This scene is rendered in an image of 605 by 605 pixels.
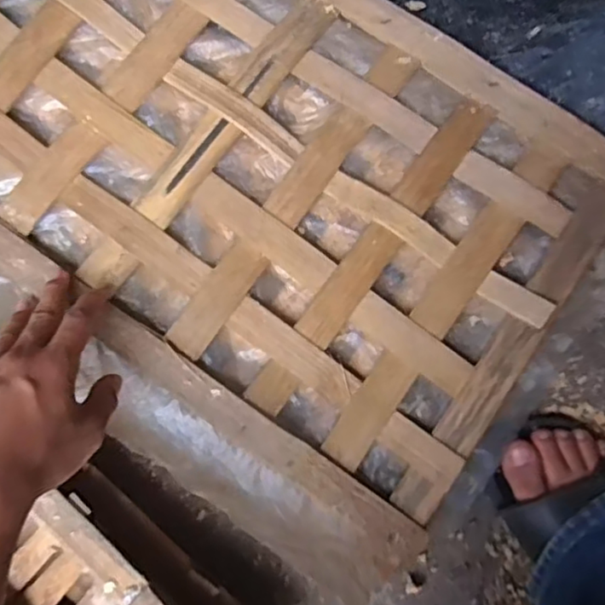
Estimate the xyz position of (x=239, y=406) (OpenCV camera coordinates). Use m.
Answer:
(-0.045, 0.073, 0.457)

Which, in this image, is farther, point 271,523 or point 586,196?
point 586,196

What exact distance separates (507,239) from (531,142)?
81 mm

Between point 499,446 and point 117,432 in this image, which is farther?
point 499,446

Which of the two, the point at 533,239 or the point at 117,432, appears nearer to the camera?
the point at 117,432

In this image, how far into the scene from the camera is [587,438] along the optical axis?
0.53 metres

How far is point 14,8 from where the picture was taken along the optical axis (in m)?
0.52

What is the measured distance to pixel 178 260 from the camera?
48.0cm

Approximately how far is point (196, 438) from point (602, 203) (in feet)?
1.18

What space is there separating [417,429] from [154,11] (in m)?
0.40

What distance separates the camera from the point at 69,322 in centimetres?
40.4

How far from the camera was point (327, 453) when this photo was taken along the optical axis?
1.513 feet

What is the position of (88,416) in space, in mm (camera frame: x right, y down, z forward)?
(-129, 67, 380)

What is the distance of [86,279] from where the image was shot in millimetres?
469

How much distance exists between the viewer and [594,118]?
523 millimetres

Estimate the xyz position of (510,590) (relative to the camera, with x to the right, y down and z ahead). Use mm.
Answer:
(164, 226, 528)

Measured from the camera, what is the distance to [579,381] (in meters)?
0.55

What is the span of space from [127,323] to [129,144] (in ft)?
0.48

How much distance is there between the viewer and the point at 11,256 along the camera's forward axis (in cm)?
46.4

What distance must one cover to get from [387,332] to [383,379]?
35 millimetres

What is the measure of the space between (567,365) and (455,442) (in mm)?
147
